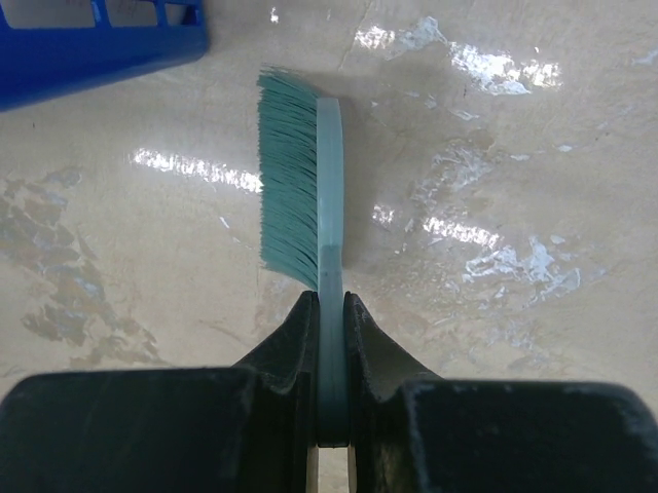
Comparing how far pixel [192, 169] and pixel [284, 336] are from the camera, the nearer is pixel [284, 336].
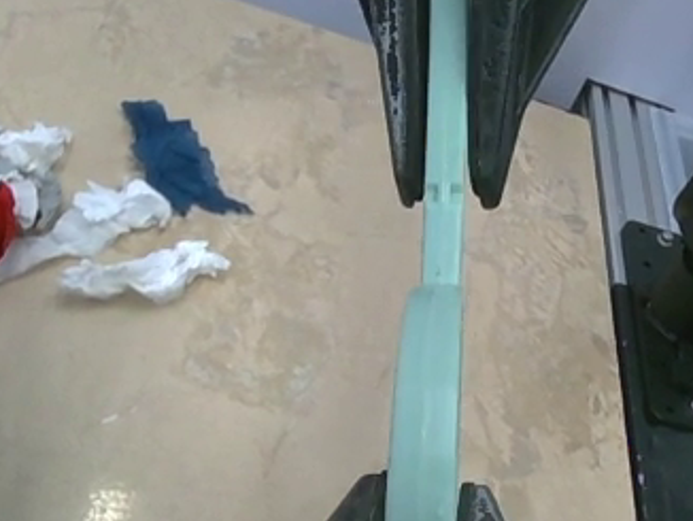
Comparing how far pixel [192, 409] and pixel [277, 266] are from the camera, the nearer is pixel [192, 409].
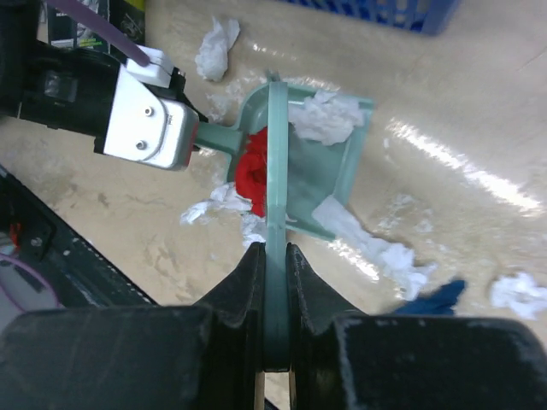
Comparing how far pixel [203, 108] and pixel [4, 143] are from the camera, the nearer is pixel [203, 108].
